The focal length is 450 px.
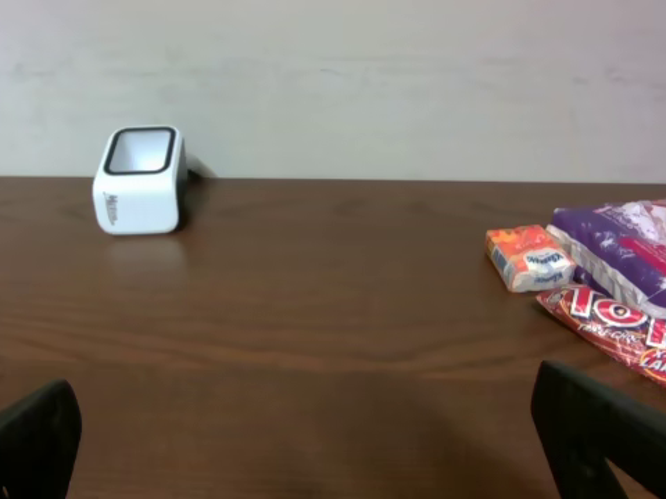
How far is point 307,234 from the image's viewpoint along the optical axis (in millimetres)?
485

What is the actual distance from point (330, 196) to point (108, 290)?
286 mm

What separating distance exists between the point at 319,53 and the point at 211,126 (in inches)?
6.52

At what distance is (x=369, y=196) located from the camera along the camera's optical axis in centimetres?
57.0

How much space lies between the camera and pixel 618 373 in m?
0.330

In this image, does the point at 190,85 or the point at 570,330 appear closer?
the point at 570,330

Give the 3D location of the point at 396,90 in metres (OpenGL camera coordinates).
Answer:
(0.075, 0.193, -0.554)

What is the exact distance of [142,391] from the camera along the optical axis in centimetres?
29.9

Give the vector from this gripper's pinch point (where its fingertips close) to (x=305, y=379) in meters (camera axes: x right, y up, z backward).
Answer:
(-0.011, -0.056, -0.220)

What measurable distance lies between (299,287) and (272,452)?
0.165m

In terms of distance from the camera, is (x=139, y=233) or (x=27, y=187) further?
(x=27, y=187)

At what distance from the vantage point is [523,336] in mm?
360

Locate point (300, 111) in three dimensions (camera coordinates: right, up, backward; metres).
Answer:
(-0.042, 0.174, -0.566)

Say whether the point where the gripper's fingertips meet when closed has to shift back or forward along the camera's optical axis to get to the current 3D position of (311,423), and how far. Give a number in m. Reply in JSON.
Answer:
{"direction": "forward", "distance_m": 0.189}

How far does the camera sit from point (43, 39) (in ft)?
1.698

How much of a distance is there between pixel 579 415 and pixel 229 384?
26.0 cm

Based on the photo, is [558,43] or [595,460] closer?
[595,460]

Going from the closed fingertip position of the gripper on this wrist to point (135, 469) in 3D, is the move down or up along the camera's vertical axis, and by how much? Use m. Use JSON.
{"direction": "down", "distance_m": 0.093}

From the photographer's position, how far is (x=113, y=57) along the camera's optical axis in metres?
0.530

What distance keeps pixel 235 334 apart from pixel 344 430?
0.117 metres

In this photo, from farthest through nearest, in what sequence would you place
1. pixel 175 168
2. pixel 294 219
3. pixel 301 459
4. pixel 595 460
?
pixel 294 219
pixel 175 168
pixel 301 459
pixel 595 460

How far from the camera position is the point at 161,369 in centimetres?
31.7

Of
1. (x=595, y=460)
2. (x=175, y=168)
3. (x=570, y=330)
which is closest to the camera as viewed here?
(x=595, y=460)

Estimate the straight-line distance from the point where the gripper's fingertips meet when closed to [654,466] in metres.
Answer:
0.060

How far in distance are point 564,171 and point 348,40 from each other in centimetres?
32.5

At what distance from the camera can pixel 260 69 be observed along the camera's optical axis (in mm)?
539

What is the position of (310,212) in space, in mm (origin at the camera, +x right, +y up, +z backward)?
(-28, 43, -530)
